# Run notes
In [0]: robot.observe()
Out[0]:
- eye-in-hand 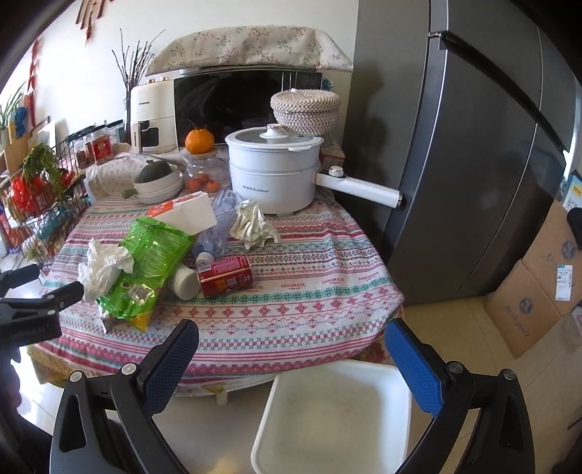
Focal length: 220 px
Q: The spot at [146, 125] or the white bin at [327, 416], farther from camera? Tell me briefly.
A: Probably the spot at [146, 125].
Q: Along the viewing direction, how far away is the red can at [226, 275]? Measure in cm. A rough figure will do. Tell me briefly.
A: I'd estimate 32 centimetres.
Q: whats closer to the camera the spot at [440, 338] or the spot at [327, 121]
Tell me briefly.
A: That's the spot at [327, 121].
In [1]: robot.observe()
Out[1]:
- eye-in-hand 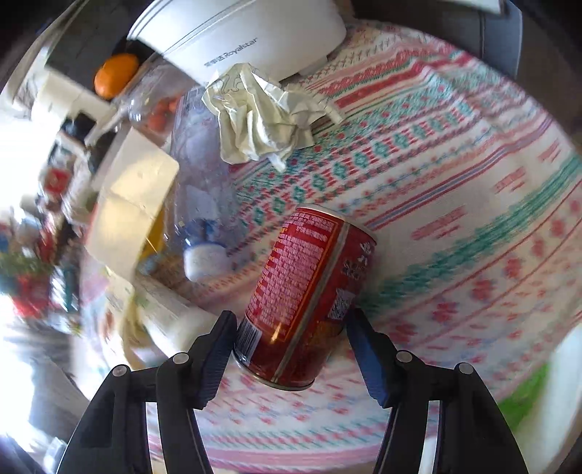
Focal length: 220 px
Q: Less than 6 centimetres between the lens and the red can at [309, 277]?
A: no
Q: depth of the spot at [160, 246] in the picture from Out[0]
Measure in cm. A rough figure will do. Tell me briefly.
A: Estimated at 30 centimetres.
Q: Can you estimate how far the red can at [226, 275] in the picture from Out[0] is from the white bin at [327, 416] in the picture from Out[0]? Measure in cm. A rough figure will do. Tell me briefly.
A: The distance is about 35 centimetres.
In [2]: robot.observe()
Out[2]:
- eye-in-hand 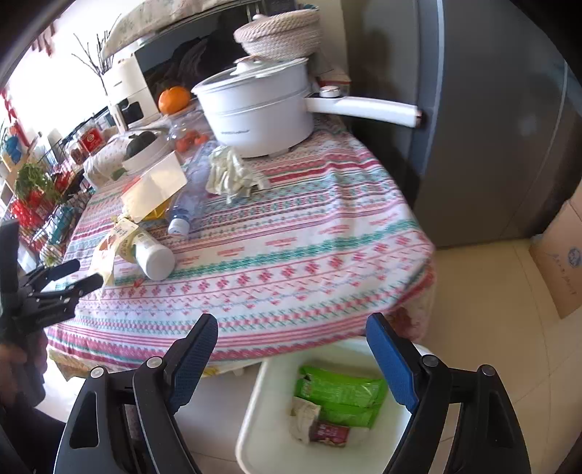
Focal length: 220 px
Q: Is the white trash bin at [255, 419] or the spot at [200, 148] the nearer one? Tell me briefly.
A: the white trash bin at [255, 419]
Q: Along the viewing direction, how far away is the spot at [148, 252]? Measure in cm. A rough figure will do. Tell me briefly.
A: Maybe 26 centimetres.
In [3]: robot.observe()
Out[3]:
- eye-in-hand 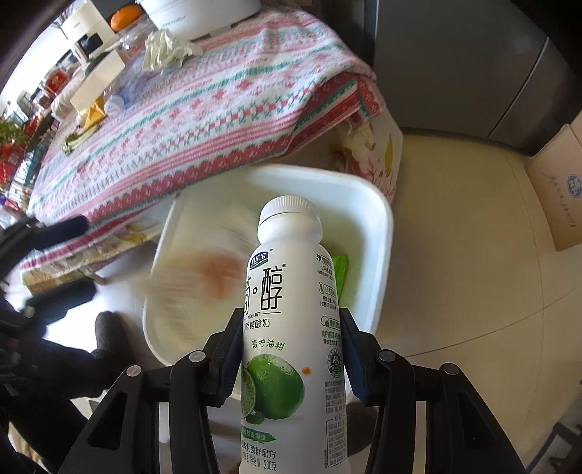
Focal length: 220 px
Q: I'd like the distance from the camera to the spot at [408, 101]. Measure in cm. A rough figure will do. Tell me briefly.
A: I'd estimate 35 centimetres.
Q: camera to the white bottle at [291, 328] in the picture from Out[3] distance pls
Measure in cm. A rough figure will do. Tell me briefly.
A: 9 centimetres or so.
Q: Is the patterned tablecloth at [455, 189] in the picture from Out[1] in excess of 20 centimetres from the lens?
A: no
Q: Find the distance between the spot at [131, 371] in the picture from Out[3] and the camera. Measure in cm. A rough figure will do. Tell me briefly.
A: I'd say 6 centimetres.
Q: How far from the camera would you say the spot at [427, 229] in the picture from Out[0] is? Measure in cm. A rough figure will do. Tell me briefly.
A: 48 centimetres, roughly.
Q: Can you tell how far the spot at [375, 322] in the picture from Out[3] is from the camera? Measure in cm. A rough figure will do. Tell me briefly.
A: Approximately 17 centimetres.
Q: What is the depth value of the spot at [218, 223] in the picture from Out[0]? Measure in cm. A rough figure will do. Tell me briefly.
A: Its depth is about 40 centimetres.
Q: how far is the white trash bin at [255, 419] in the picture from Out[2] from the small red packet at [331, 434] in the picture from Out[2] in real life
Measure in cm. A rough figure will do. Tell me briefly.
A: Somewhere around 23 centimetres.
